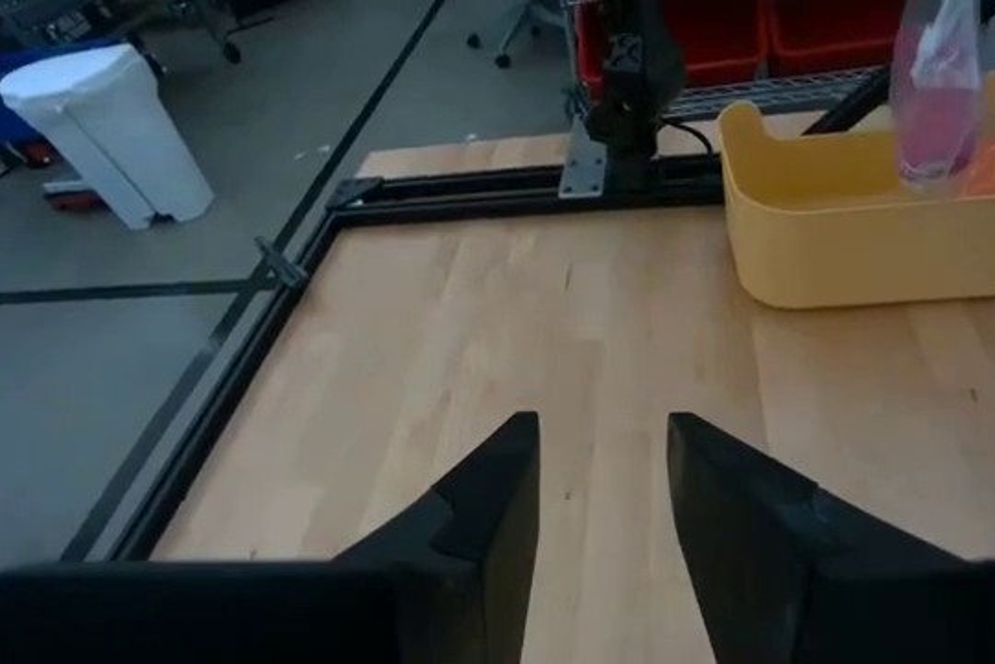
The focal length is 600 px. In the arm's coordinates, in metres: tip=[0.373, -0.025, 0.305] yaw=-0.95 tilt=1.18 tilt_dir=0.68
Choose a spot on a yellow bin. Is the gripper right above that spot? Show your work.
Yellow bin: pixel (877, 231)
Where the gripper would land: below the image
Gap right in the image ≈ 0.213 m
Gap up in the image ≈ 0.316 m
Image right, in the arm's axes = (cos(yaw), sin(yaw)) = (cos(-0.95), sin(-0.95)) = (0.582, -0.813)
Image up, in the arm's axes = (-sin(yaw), cos(yaw)) = (0.813, 0.582)
Move = gap right × image right + gap up × image up = 0.213 × (0.582, -0.813) + 0.316 × (0.813, 0.582) = (0.381, 0.011) m
New position = tip + move = (0.373, -0.025) + (0.381, 0.011) = (0.754, -0.014) m
Distance to move = √(0.381² + 0.011²) = 0.381 m
Lined up (within 0.02 m)? 0.381 ≥ 0.02, so no
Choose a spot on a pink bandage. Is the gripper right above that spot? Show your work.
Pink bandage: pixel (936, 126)
Where the gripper would land: below the image
Gap right in the image ≈ 0.235 m
Gap up in the image ≈ 0.320 m
Image right, in the arm's axes = (cos(yaw), sin(yaw)) = (cos(-0.95), sin(-0.95)) = (0.582, -0.813)
Image up, in the arm's axes = (-sin(yaw), cos(yaw)) = (0.813, 0.582)
Move = gap right × image right + gap up × image up = 0.235 × (0.582, -0.813) + 0.320 × (0.813, 0.582) = (0.397, -0.005) m
New position = tip + move = (0.373, -0.025) + (0.397, -0.005) = (0.770, -0.030) m
Distance to move = √(0.397² + (-0.005)²) = 0.397 m
Lined up (within 0.02 m)? 0.397 ≥ 0.02, so no
